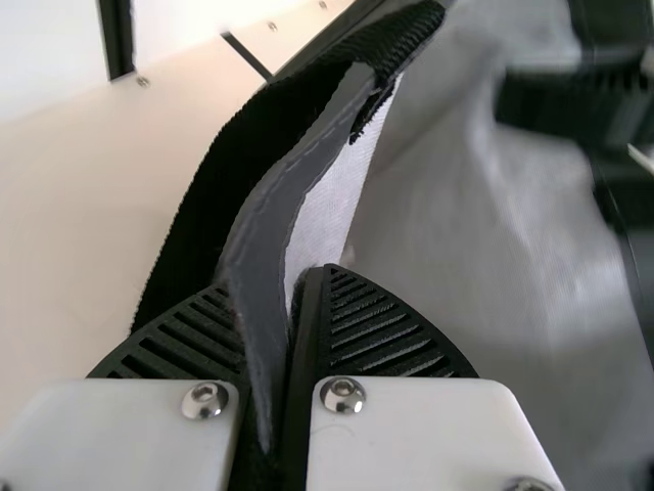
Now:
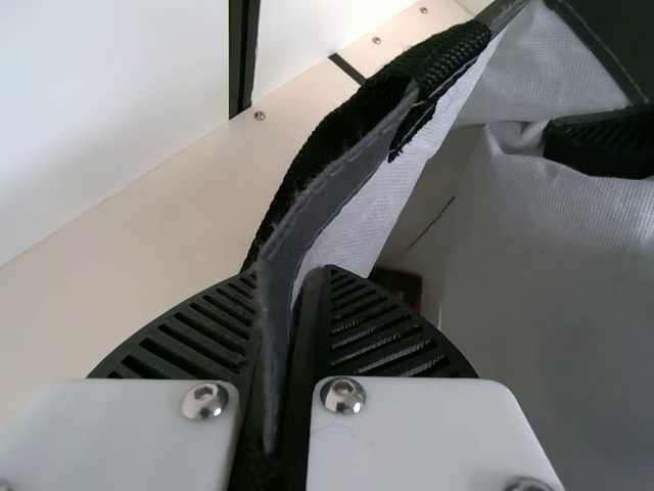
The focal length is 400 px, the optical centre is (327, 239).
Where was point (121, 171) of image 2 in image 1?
out of view
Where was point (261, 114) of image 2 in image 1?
[145, 80]
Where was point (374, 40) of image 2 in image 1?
[271, 26]
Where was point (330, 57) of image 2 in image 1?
[223, 35]
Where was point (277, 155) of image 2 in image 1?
[157, 120]
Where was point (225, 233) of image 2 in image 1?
[92, 187]
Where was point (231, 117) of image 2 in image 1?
[111, 79]
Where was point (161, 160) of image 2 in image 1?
[30, 111]
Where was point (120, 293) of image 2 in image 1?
out of view
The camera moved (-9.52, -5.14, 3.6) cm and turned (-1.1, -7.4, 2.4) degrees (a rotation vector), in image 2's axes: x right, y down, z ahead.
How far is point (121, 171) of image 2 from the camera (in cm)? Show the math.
Same point in image 1: out of view, so can't triangulate
Depth ≈ 40.7 cm
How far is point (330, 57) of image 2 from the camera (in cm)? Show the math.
Same point in image 1: (223, 35)
Lens distortion: small
With the camera's turn undone = (223, 35) rotated by (1.1, 7.4, -2.4) degrees = (268, 34)
Shift in x = 268 − 330 = -62 px
Pixels from centre = 268 − 327 = -59 px
Depth = (focal length × move right − pixels from centre × move ahead) / shift = (400 × (-9.52) − (-59) × 3.6) / (-62) = (-3808 − (-212.4)) / (-62) = -3595.6 / (-62) = 58.0 cm
